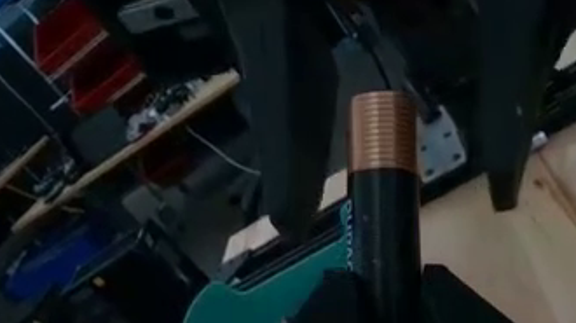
between the spot at pixel <41, 119> and the spot at pixel <215, 208> which is further from camera

The spot at pixel <41, 119>

need distance the spot at pixel <184, 180> to the spot at pixel <271, 159>

3.74 m

Estimate the real-world distance between the spot at pixel <215, 208> and the spot at pixel <0, 313>.

1.29 m

